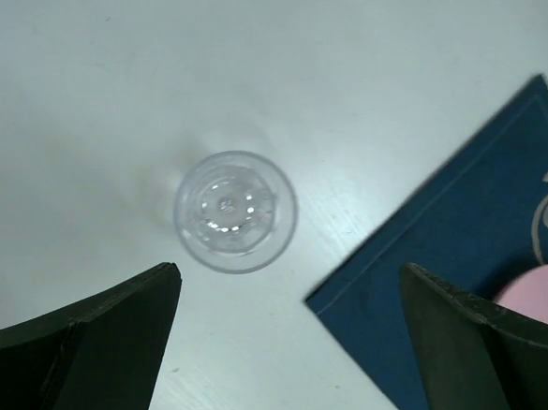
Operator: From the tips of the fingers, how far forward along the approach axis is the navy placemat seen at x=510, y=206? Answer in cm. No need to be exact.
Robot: 20 cm
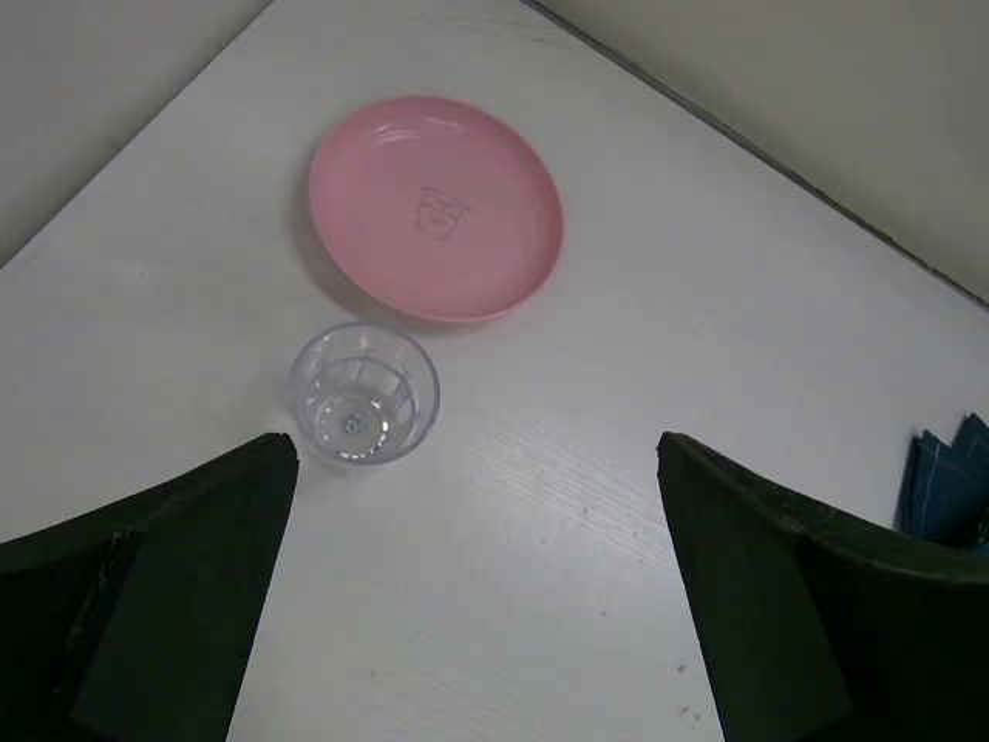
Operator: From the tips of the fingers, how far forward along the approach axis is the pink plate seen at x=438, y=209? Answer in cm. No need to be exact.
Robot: 33 cm
